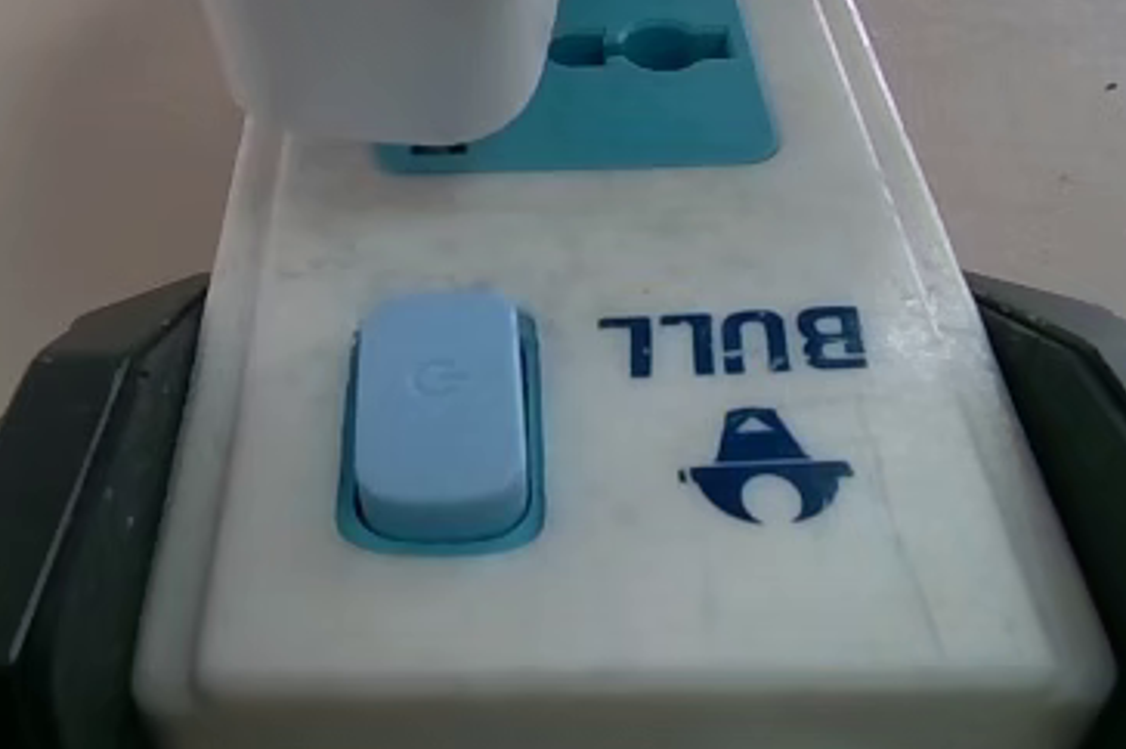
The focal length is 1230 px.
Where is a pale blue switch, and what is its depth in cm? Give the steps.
Pixel: (437, 403)
Edges: (357, 417), (524, 417)
Span in the image = 524 − 357 = 167 px
True span ≈ 1.0 cm
Depth = focal length × true span / span in the image = 1230 × 1.0 / 167 = 7.4 cm
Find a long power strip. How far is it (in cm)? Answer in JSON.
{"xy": [787, 608], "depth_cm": 7.0}
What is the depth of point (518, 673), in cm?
6.8
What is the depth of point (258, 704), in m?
0.07
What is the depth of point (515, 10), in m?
0.08
